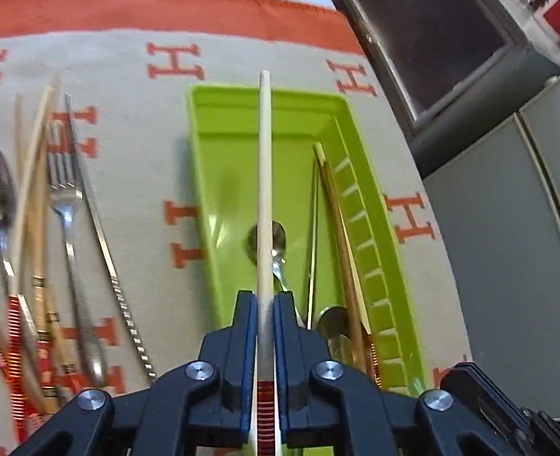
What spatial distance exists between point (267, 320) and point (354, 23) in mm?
938

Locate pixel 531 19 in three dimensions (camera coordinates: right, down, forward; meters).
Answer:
(0.527, -0.413, 0.493)

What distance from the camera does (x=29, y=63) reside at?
0.685 ft

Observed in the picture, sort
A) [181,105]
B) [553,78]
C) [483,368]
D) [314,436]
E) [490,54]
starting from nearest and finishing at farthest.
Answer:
1. [314,436]
2. [181,105]
3. [553,78]
4. [490,54]
5. [483,368]

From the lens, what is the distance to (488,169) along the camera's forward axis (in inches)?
22.26

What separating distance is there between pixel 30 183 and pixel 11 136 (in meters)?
0.048

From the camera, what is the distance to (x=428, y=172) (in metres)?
0.773

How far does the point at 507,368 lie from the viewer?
0.525 meters

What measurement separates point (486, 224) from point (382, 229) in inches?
18.81

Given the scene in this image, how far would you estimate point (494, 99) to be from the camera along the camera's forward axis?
54.4cm

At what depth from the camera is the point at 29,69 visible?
0.207 meters

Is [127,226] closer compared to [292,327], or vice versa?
[292,327]

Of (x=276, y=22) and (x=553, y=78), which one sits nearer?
(x=276, y=22)

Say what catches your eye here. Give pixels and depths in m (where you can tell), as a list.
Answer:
- knife [102, 239]: 0.194 m
- chopstick [264, 187]
- fork [65, 200]: 0.192 m
- green tray [217, 164]: 0.239 m

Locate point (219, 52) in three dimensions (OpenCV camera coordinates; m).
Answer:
(-0.052, -0.152, 0.278)

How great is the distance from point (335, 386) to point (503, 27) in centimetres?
65.4

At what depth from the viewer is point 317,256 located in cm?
24.3

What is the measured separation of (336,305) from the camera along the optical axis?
9.24 inches
